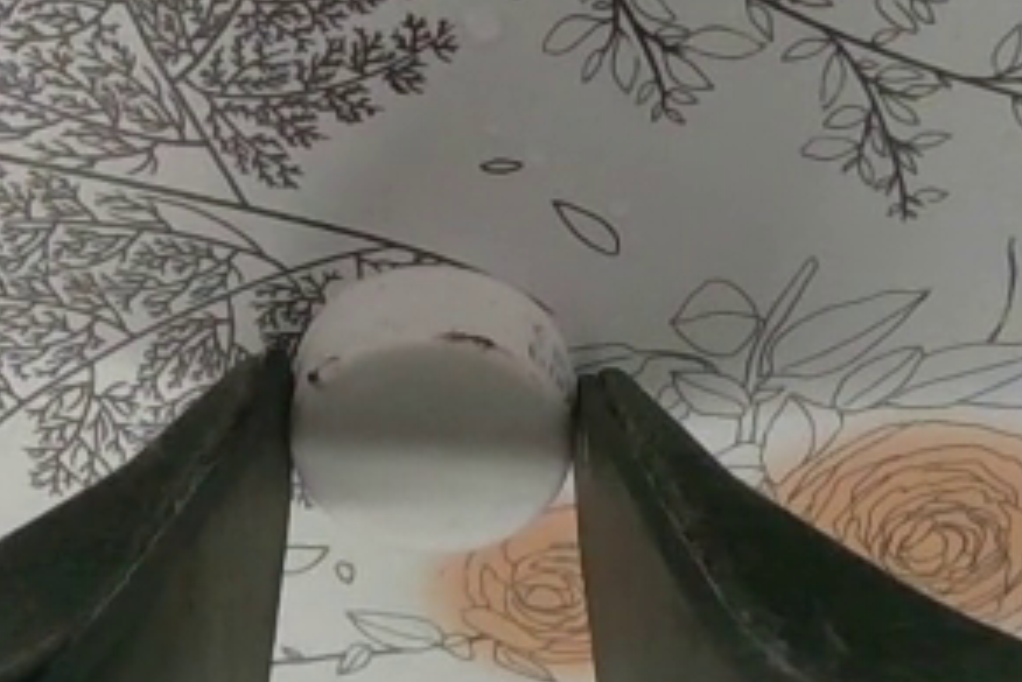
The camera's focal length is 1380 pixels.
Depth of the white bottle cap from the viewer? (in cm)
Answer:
13.6 centimeters
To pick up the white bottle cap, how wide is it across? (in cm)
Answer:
2.7 centimeters
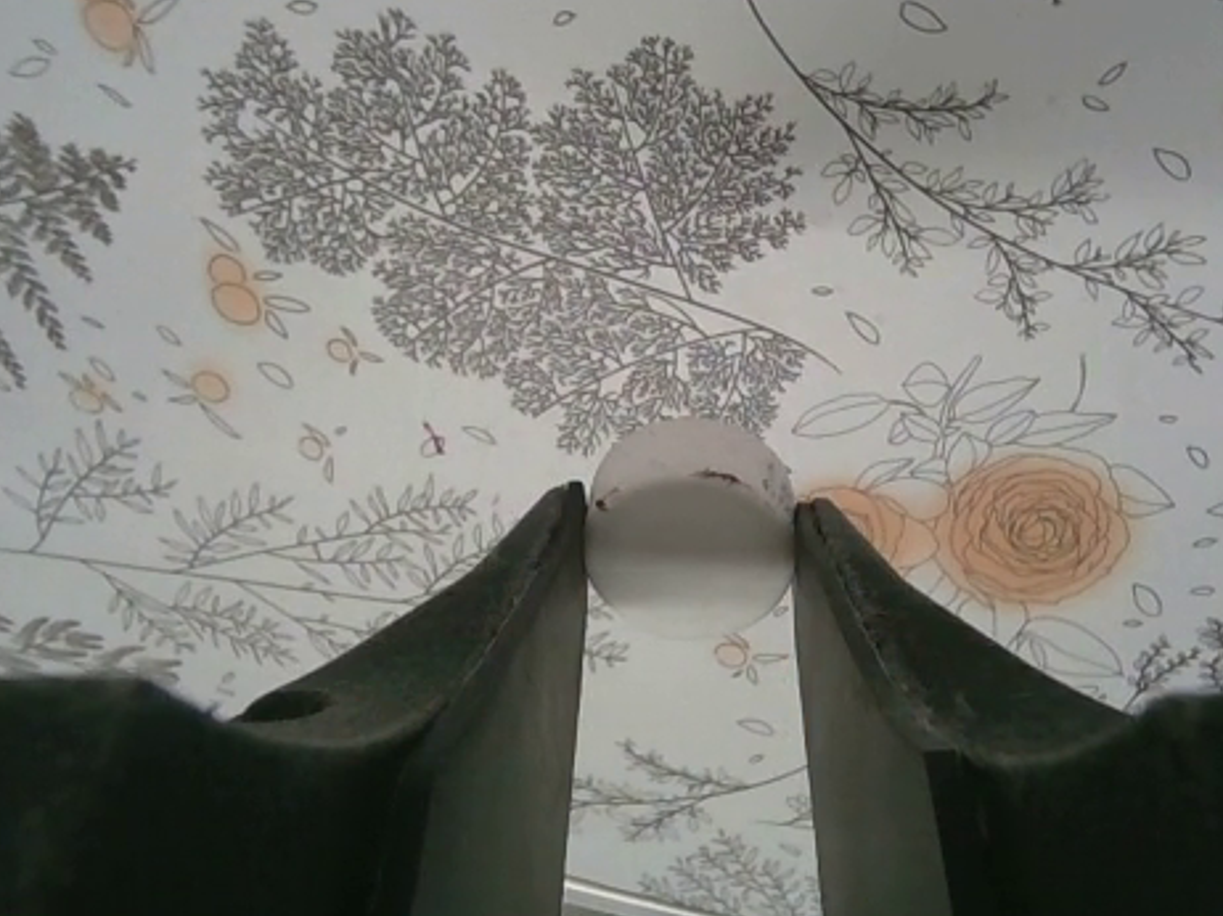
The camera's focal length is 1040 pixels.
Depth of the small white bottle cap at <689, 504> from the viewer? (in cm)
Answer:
13.4 centimeters
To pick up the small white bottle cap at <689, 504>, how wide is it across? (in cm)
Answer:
2.6 centimeters
